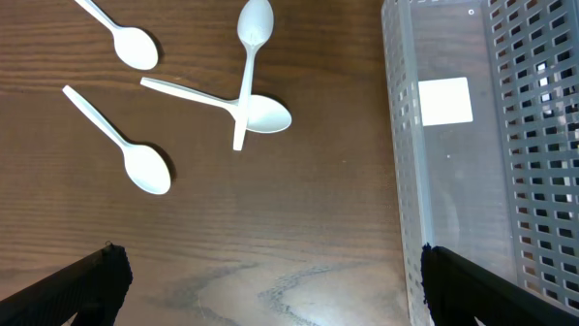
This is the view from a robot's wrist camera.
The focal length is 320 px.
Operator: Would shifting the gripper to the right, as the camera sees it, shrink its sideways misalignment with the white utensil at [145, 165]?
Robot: no
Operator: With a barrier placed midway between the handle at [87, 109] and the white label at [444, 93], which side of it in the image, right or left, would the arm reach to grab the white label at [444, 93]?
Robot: right
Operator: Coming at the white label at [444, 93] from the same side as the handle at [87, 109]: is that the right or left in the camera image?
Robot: left
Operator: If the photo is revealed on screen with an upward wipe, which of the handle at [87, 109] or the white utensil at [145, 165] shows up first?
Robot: the white utensil
